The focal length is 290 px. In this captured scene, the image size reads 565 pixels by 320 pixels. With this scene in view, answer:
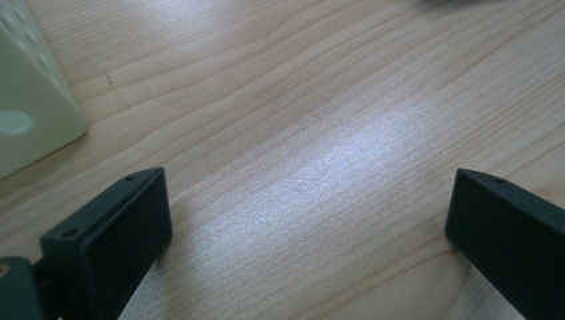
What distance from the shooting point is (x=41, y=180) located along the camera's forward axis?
0.11 meters

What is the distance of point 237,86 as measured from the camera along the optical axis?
0.13 meters

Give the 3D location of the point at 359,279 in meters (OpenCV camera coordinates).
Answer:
(0.024, 0.038, 0.092)

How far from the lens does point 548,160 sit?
0.362 feet

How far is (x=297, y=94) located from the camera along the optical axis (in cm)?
12.6

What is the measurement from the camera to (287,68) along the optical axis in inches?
5.21

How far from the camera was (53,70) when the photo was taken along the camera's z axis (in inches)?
4.47

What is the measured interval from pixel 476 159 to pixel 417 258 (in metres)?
0.05

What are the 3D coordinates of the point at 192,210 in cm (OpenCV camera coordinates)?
(-3.2, 1.8, 10.3)

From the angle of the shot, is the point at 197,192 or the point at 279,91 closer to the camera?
the point at 197,192

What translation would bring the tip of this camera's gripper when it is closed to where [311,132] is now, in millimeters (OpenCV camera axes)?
(2, -19, 3)

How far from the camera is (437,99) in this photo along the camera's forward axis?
124 mm

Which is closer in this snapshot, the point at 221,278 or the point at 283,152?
the point at 221,278

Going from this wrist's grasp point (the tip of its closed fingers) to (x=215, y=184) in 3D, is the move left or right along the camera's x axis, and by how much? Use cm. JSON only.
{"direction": "left", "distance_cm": 3.4}

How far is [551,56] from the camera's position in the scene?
0.442 feet

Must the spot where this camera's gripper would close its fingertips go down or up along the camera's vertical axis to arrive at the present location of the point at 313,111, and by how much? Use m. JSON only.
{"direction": "up", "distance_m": 0.028}

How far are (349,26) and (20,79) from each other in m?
0.13

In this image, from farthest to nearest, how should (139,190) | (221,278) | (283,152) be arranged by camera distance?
(283,152), (221,278), (139,190)

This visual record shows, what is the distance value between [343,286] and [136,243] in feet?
0.20

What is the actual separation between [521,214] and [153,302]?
0.10 meters

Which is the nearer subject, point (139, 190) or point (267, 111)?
point (139, 190)

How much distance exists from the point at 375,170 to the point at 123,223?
8.4 centimetres

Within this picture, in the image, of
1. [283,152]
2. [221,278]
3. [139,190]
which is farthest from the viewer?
[283,152]

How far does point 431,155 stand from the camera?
0.366ft

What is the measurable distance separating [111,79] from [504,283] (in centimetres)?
15.9

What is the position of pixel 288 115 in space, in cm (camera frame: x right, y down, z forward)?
(0.2, -1.9, 12.1)

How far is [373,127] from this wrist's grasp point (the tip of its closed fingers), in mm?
35
